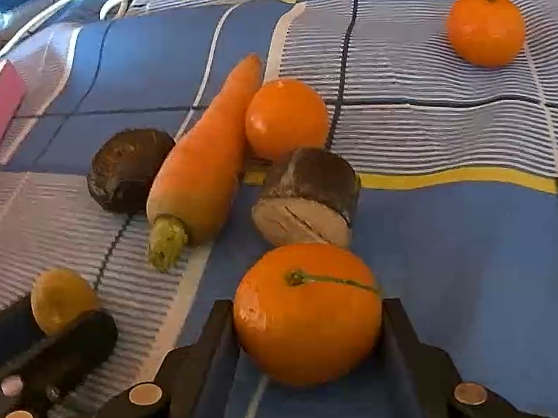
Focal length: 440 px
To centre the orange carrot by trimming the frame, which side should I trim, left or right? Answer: right
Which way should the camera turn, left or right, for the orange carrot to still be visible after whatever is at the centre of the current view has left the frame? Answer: left
